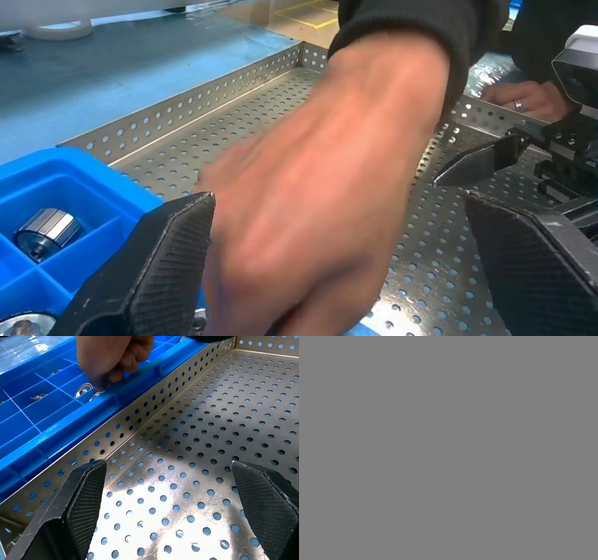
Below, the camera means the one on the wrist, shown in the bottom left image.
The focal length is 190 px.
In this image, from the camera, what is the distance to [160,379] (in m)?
0.222

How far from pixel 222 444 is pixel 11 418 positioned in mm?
255

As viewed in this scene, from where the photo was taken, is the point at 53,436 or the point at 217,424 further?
the point at 217,424

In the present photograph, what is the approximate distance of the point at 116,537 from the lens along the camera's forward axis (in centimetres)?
14.9

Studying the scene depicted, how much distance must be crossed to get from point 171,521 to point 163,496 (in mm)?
23

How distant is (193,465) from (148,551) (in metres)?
0.089

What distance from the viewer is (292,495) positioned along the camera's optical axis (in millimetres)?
63

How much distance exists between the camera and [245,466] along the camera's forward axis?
87mm

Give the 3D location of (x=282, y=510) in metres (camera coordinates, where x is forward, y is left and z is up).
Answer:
(0.063, -0.047, -0.021)

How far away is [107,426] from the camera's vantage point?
188mm

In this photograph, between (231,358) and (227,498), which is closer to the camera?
(227,498)

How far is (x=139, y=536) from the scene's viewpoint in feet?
0.480

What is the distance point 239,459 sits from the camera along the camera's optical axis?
0.178 metres

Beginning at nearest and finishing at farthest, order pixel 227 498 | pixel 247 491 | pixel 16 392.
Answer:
1. pixel 247 491
2. pixel 227 498
3. pixel 16 392

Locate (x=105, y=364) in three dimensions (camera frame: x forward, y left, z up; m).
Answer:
(0.154, 0.035, 0.072)

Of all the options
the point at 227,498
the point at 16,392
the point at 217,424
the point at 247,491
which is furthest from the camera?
the point at 16,392

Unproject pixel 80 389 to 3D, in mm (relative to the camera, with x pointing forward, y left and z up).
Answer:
(255, 92, 84)

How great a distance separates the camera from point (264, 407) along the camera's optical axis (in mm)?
217

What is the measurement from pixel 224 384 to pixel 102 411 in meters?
0.180

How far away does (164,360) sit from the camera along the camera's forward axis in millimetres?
215

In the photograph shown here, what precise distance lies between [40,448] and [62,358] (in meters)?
0.251

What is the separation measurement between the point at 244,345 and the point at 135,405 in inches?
9.66

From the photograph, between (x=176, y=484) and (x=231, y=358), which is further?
(x=231, y=358)
